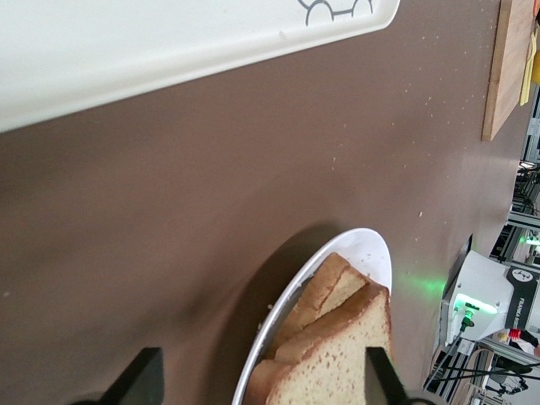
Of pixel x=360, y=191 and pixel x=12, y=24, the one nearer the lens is pixel x=12, y=24.
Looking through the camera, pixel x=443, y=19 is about 42 cm away.
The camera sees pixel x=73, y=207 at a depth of 15 cm.
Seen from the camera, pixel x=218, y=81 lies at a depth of 19 cm.
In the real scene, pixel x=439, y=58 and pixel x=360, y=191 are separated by 21 cm, point to point.
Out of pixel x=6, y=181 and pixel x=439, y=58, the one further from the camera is pixel x=439, y=58.
